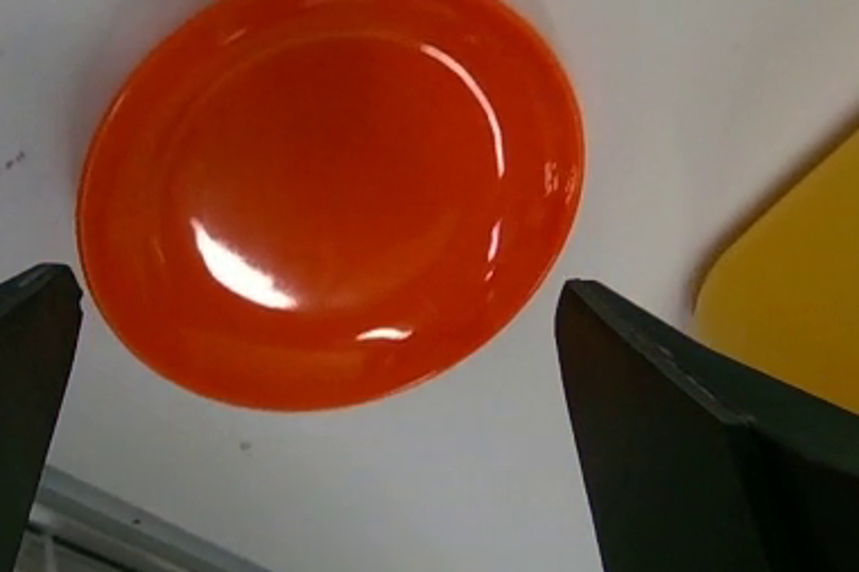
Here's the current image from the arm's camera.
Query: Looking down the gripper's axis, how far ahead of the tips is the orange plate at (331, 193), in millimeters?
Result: 87 millimeters
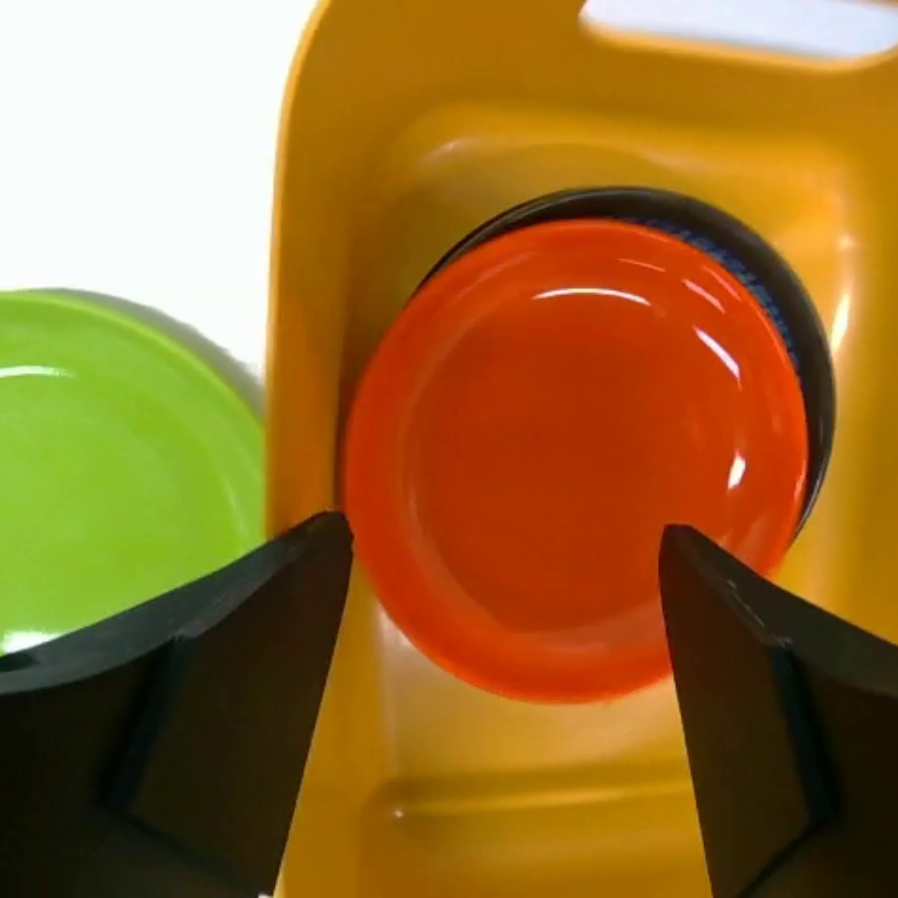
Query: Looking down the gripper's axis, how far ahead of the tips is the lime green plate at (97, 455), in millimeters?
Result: 60 millimeters
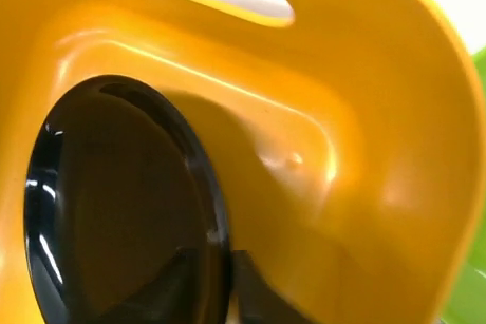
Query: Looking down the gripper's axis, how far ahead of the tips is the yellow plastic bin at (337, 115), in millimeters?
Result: 75 millimeters
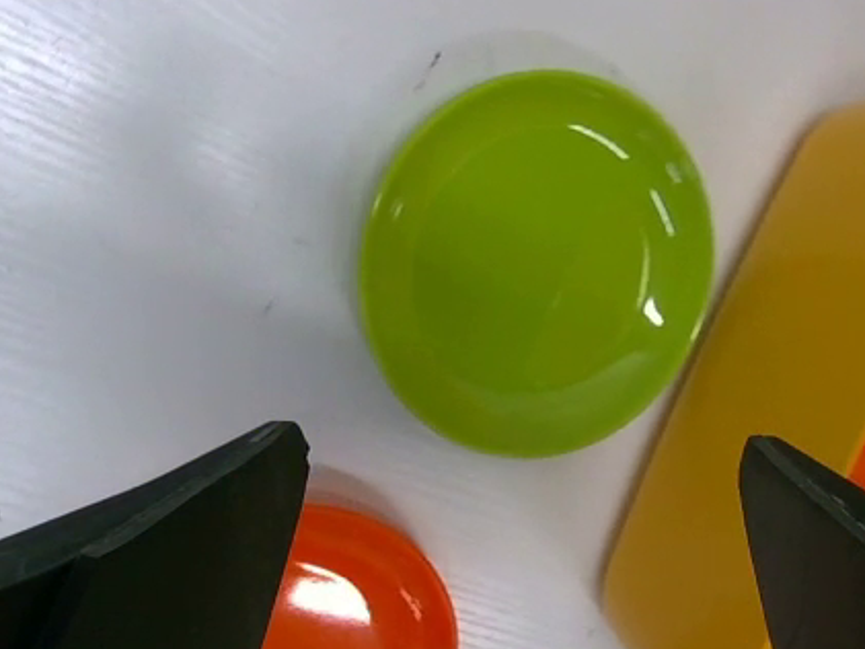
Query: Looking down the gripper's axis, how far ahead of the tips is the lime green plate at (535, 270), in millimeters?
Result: 148 millimeters
